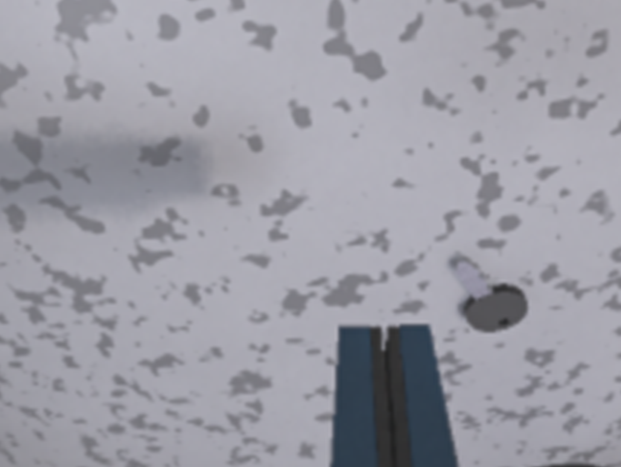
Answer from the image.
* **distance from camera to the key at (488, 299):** 0.22 meters
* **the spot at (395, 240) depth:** 0.21 meters
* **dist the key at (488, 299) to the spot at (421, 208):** 0.04 meters
